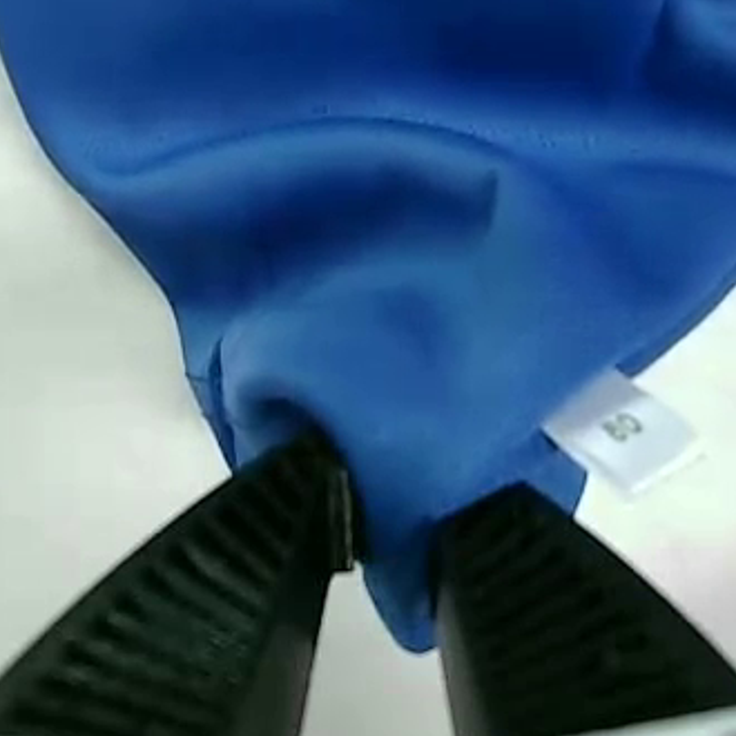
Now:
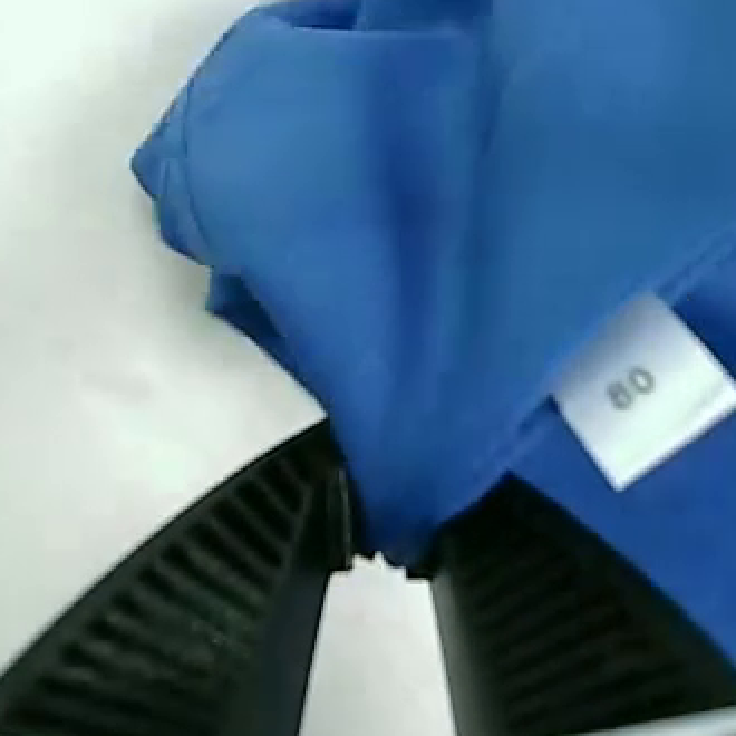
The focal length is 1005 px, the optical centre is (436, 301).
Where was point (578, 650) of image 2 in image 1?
on the gripper
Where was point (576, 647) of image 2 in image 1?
on the gripper
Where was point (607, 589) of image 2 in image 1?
on the gripper
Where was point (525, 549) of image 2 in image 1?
on the gripper
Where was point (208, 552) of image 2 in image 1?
on the gripper
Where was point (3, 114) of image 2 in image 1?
out of view
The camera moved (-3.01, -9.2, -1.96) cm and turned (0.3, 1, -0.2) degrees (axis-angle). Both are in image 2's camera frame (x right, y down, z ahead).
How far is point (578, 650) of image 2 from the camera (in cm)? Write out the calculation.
In image 1: it moves with the camera, so can't triangulate
Estimated depth ≈ 9.2 cm
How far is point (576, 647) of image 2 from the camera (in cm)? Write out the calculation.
In image 1: it moves with the camera, so can't triangulate
Estimated depth ≈ 9.3 cm
